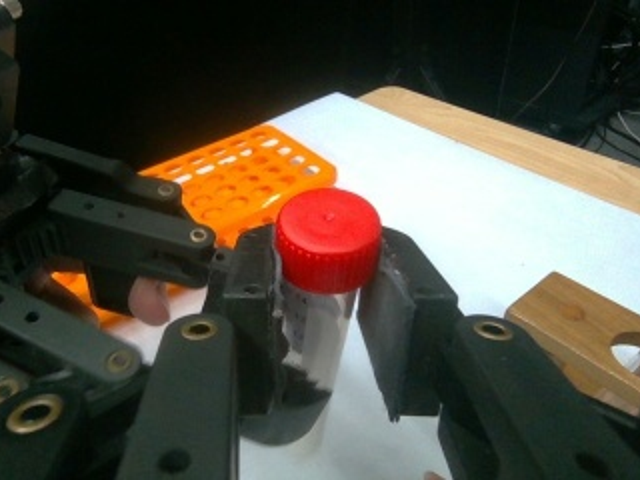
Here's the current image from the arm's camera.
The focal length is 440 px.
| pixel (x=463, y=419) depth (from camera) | 7.1 centimeters |
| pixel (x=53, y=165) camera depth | 13.0 centimeters |
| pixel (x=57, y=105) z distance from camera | 83.5 centimeters |
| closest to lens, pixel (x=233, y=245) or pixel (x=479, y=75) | pixel (x=233, y=245) |
